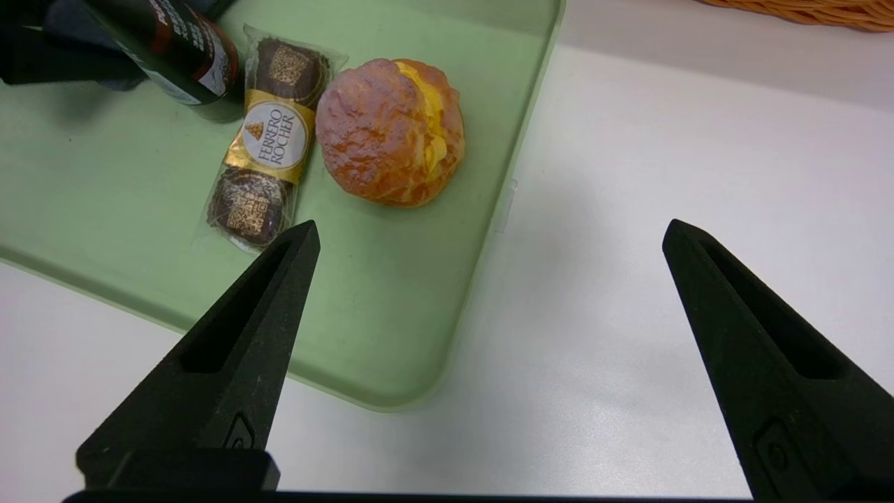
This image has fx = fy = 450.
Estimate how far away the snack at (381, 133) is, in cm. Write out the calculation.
Actual size: about 7.2 cm
Edges: (317, 133), (463, 133)
Size in the image = 463 - 317 = 146 px
Distance = focal length * actual size / size in the image = 450 * 7.2 / 146 = 22.2 cm
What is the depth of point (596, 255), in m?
0.241
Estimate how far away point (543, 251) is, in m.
0.245
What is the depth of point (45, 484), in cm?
26.8
